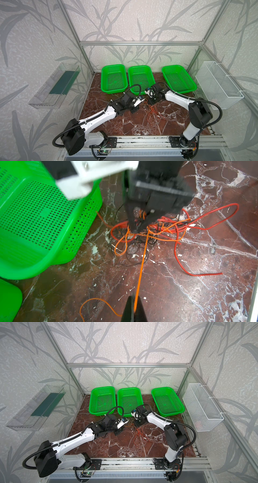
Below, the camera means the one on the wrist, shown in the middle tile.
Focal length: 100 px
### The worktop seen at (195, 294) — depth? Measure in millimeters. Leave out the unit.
200

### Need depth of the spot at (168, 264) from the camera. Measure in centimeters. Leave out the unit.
22.6

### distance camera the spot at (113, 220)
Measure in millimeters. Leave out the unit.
282

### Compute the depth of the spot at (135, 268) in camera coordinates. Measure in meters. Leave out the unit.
0.235

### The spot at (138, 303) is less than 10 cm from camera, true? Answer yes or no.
Yes.

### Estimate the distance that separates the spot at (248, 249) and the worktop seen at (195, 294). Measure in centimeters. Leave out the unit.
15.3

